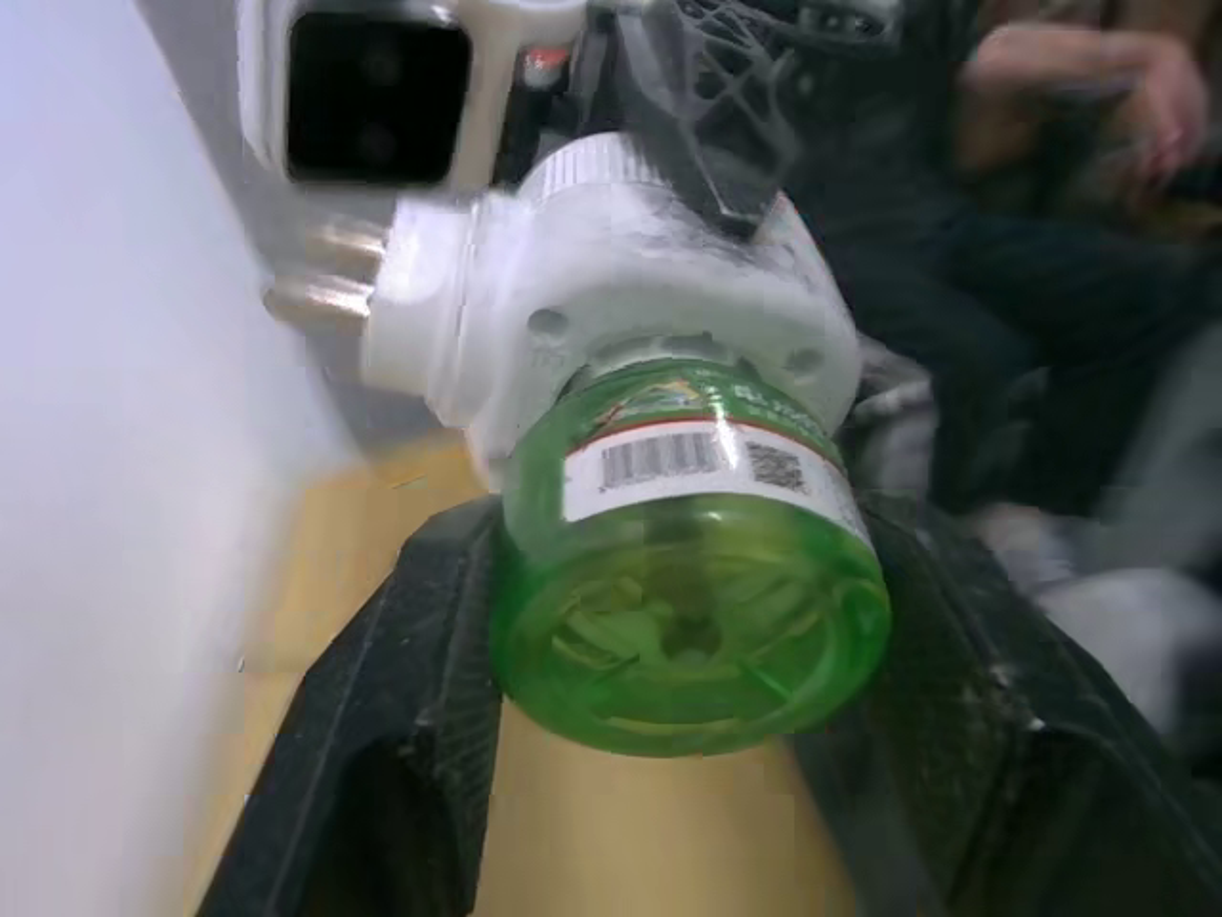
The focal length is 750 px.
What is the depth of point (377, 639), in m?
0.066
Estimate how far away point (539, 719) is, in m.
0.084
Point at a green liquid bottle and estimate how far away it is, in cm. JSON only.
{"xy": [694, 606], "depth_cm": 7.5}
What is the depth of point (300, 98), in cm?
15.0
